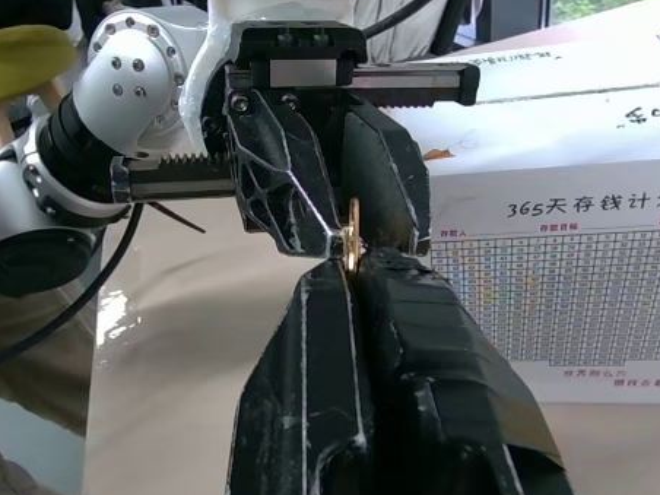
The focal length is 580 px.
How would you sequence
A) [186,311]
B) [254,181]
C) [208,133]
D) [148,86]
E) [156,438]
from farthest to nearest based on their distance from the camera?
[186,311], [156,438], [148,86], [208,133], [254,181]

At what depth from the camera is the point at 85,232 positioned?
0.328 m

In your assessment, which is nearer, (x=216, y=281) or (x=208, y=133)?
(x=208, y=133)

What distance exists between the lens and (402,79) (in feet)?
0.610

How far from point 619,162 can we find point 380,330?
187 mm

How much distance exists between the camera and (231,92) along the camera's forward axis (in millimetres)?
157

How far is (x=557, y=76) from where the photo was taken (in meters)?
0.279

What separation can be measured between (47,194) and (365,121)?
0.708 feet

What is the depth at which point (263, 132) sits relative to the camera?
0.144 meters

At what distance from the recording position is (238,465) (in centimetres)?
6.0

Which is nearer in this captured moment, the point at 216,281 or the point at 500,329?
the point at 500,329

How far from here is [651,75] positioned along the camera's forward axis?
0.267 metres

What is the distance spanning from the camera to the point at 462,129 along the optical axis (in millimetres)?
255

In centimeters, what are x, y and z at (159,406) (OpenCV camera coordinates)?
(-9.9, 9.3, 33.5)

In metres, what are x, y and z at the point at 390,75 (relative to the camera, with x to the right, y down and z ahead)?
(0.019, -0.054, 0.183)

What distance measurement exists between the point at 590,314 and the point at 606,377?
0.046m

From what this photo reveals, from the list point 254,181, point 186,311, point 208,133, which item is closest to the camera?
point 254,181

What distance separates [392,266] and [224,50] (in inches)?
4.24

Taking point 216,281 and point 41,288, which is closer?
point 41,288

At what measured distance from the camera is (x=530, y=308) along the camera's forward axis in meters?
0.274

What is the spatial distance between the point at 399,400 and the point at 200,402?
290 mm

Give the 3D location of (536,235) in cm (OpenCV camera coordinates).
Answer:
(8.6, -0.5, 24.8)

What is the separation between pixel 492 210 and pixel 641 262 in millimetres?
69
